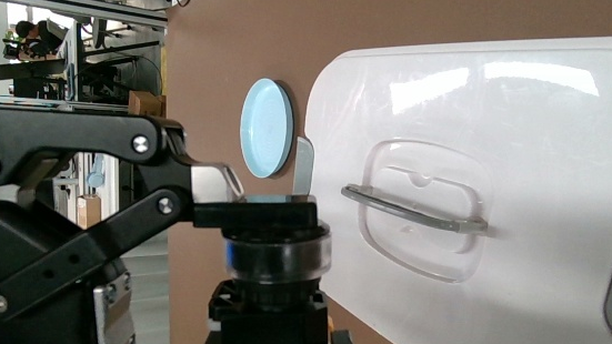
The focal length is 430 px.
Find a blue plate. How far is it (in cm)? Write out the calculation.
Position in the image: (267, 113)
Endpoints: (266, 79), (266, 176)
Span in the image = 176 - 79 = 97 px
Physical span ~ 18.4 cm
Distance = focal length * physical span / span in the image = 430 * 18.4 / 97 = 81.6 cm
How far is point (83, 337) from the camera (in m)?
0.132
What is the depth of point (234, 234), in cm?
11.9
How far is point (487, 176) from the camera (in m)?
0.279
